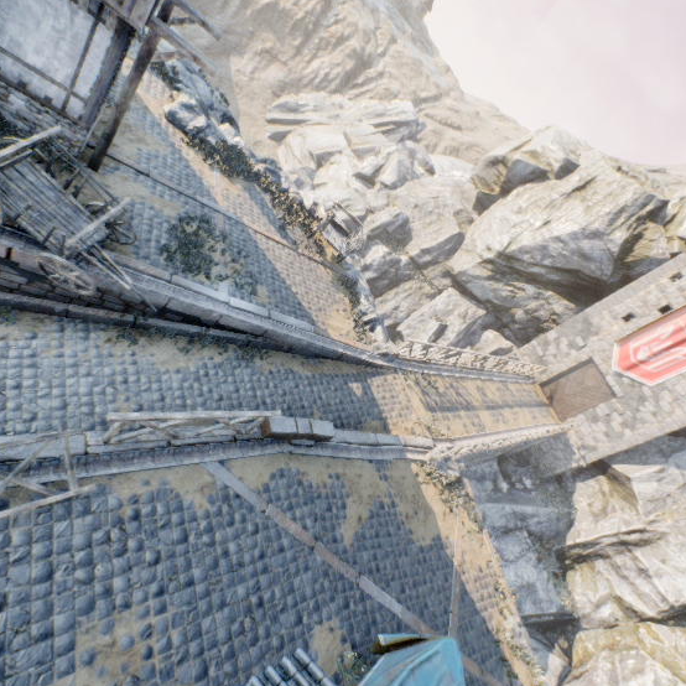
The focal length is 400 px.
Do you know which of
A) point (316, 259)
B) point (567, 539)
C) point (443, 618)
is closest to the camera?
point (443, 618)

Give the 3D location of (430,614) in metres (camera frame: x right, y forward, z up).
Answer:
(2.25, 10.25, -6.95)

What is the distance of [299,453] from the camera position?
10066 mm

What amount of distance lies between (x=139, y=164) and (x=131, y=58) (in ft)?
20.8

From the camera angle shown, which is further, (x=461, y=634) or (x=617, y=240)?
(x=617, y=240)

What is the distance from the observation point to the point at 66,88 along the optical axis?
897 cm

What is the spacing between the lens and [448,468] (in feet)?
46.3

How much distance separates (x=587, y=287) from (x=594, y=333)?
4.40m

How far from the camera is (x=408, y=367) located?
1643 centimetres

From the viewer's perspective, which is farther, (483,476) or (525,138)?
(525,138)

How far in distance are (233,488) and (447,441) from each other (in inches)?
371

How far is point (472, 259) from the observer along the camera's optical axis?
32861mm

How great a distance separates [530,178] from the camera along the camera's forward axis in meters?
34.0

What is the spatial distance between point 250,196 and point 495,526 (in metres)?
23.8

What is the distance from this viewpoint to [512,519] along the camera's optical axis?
25.2 metres

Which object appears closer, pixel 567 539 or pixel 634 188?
pixel 567 539

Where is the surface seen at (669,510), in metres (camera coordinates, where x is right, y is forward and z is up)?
(19.24, 23.08, -9.87)

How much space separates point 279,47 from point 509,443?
48.9 meters

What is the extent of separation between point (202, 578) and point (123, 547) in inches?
58.0

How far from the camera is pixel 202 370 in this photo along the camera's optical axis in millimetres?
11116

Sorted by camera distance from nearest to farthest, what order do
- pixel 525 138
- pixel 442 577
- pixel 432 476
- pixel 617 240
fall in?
pixel 442 577, pixel 432 476, pixel 617 240, pixel 525 138

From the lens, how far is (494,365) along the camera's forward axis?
2283 centimetres

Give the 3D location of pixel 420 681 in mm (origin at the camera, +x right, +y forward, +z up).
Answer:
(1044, 5395, -4539)
